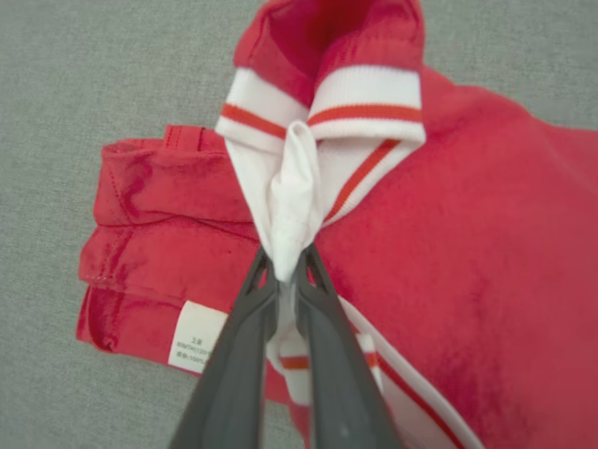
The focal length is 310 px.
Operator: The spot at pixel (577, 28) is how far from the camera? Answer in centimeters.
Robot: Around 18.1 cm.
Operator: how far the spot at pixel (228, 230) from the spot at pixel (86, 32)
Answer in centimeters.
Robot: 19.9 cm or so.
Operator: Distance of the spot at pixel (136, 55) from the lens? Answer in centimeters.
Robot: 19.9 cm.
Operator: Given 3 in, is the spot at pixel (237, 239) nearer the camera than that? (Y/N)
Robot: N
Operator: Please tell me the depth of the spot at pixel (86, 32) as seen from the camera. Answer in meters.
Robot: Looks like 0.210 m.
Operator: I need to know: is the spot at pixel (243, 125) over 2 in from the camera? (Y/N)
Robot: Y
